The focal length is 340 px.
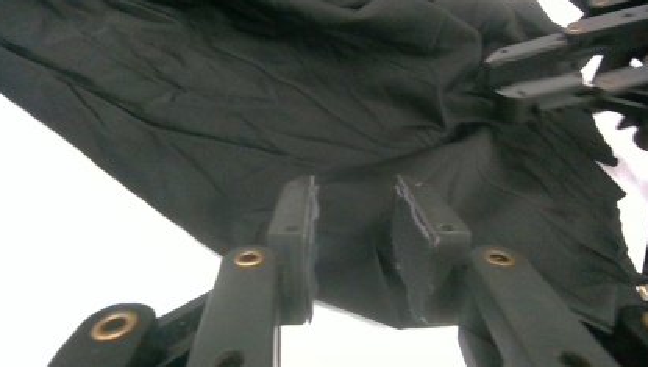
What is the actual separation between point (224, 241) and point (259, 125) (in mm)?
63

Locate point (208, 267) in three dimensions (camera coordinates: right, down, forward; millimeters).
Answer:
(-38, 27, 110)

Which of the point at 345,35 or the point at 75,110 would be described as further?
the point at 345,35

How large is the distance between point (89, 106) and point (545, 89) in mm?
212

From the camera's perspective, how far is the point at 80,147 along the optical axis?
11.1cm

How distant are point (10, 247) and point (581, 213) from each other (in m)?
0.274

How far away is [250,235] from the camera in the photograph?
117 mm

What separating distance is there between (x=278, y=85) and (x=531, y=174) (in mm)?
161

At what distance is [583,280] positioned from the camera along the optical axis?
0.183 m

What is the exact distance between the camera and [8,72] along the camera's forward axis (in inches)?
4.61

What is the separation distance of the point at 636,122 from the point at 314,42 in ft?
0.588

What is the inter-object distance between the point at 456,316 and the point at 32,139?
0.150 m

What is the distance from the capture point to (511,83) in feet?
0.643

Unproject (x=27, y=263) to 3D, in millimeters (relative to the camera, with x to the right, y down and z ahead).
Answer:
(-94, 25, 106)

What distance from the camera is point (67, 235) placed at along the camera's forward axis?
114 mm

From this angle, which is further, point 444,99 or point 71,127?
point 444,99

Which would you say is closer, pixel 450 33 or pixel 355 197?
pixel 355 197

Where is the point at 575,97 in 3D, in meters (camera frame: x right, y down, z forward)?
(0.133, -0.045, 0.179)

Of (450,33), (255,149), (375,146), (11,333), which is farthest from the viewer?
(450,33)

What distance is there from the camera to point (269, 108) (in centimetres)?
16.2

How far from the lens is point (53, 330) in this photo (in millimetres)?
101

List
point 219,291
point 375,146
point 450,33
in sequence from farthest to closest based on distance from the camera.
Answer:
point 450,33 > point 375,146 > point 219,291

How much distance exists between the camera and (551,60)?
0.190 metres
